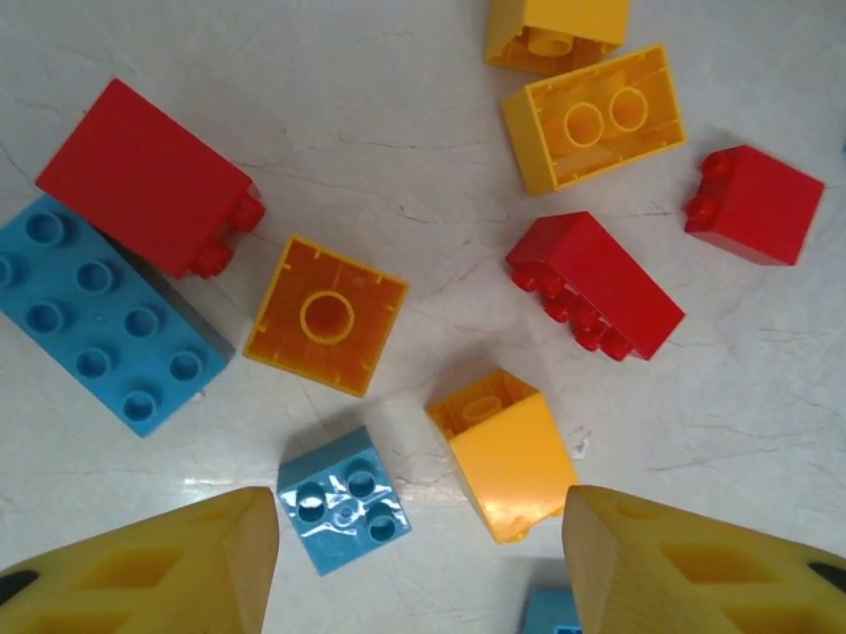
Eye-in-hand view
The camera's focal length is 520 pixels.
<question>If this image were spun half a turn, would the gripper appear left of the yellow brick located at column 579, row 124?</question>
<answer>no</answer>
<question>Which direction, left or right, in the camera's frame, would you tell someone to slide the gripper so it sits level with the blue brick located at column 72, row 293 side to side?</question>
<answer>left</answer>
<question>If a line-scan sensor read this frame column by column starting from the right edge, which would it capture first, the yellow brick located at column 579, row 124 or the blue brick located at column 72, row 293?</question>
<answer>the yellow brick</answer>
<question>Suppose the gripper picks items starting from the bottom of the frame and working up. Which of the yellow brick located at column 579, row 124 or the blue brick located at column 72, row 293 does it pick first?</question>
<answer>the blue brick</answer>
